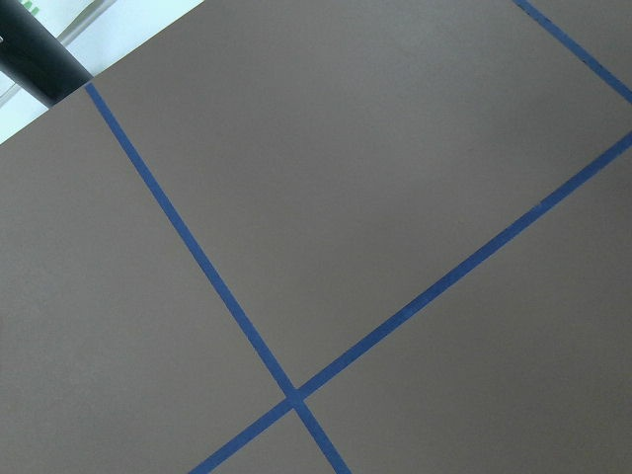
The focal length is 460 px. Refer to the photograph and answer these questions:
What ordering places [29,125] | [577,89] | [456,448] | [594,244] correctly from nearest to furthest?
[456,448], [594,244], [577,89], [29,125]

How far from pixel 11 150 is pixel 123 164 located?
13.6cm

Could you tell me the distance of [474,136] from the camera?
0.42 m

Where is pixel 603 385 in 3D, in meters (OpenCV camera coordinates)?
(0.223, 0.113, 0.355)

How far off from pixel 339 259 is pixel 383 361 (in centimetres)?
9.6

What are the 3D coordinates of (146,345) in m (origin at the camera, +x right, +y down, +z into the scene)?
(-0.154, 0.095, 0.416)

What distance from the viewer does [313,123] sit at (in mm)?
452

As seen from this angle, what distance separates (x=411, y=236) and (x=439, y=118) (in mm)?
120

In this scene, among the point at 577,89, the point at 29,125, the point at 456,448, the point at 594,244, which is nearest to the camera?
the point at 456,448

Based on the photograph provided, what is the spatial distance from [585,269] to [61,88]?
1.997 ft

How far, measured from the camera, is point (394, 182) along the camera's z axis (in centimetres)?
42.4

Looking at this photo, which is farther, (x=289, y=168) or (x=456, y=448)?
(x=289, y=168)

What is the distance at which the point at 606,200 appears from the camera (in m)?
0.39

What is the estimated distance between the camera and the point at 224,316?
1.356ft

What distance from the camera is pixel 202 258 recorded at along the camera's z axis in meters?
0.43

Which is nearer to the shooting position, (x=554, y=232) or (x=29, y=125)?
(x=554, y=232)

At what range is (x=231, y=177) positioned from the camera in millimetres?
449

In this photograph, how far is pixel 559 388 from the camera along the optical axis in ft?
1.18

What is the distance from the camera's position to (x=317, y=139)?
1.465 ft

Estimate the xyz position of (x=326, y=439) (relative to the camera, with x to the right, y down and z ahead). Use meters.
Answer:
(0.008, 0.163, 0.375)

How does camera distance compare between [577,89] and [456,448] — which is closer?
[456,448]

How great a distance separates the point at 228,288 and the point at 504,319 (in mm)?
239

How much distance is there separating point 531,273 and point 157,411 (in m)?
0.34
